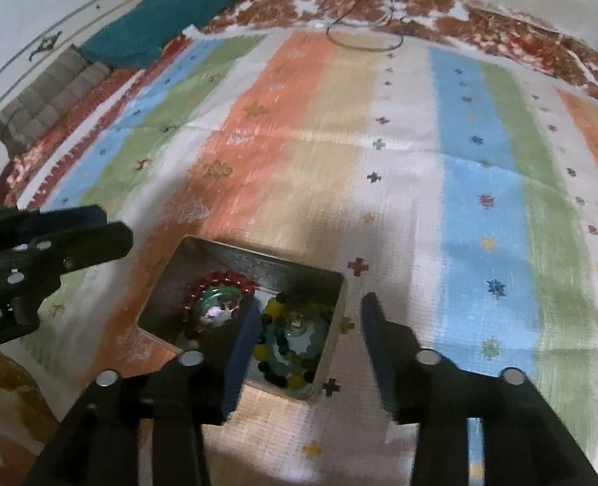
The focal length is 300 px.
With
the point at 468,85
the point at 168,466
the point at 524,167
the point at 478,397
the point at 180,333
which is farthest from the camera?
the point at 468,85

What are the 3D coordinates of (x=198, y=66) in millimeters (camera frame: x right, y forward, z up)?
(-229, 542, 388)

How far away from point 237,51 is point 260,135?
33.9 cm

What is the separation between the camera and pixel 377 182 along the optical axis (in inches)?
12.73

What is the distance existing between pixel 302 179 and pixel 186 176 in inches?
5.93

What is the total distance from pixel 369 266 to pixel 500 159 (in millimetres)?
253

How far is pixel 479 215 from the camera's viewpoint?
28.6cm

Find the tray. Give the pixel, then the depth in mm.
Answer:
[297,271], 221 mm

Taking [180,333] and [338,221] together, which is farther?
[338,221]

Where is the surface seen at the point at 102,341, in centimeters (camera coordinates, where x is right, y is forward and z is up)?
(-20.6, 24.4, -10.4)

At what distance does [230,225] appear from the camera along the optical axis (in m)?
0.311

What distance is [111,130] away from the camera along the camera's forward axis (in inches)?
18.07

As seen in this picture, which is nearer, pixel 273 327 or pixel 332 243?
pixel 273 327

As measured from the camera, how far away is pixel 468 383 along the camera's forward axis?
0.216 feet

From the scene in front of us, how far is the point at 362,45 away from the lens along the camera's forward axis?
51.2 cm

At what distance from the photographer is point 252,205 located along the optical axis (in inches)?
12.73

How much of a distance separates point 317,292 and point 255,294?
60 millimetres

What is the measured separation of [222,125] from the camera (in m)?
0.404
